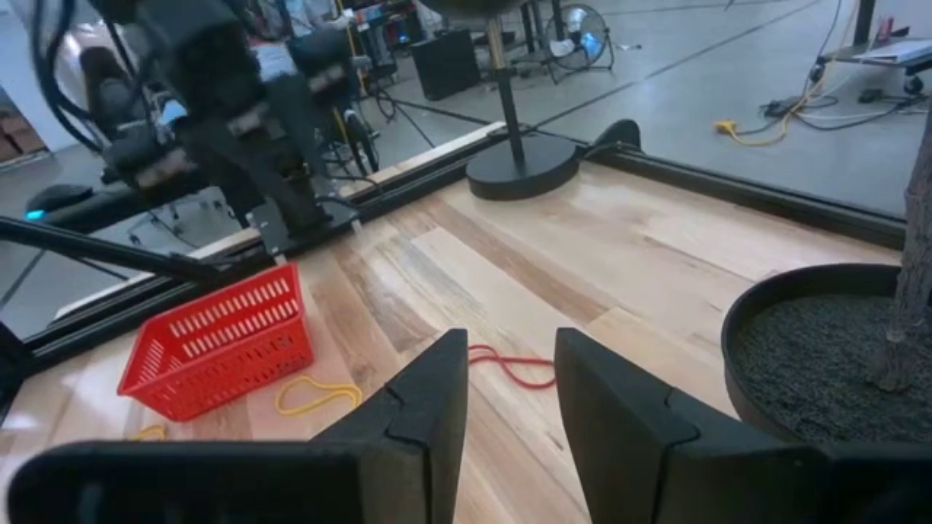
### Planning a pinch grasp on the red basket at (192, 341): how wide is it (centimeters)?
15.6 cm

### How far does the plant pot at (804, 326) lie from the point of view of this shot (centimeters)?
22.0 cm

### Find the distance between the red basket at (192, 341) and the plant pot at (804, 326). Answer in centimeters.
50.4 cm

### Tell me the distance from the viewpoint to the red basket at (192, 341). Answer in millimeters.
471 mm

